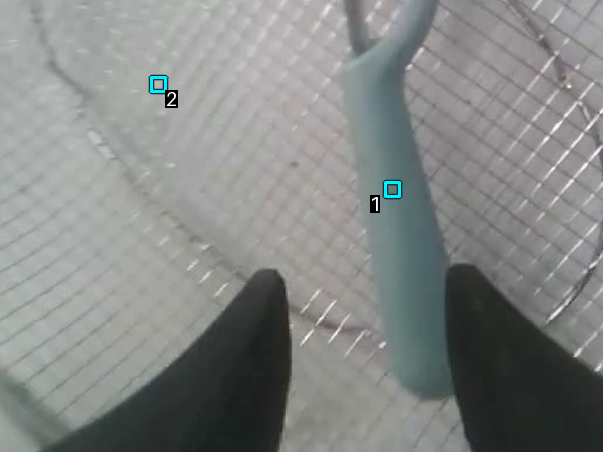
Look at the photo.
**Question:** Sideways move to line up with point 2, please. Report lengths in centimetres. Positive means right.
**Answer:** -6.7

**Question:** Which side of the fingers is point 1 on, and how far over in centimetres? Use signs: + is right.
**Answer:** +0.9

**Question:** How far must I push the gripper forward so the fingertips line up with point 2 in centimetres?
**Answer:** 9.4

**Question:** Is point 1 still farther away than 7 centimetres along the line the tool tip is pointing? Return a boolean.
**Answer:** false

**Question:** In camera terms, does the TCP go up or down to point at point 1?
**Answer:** up

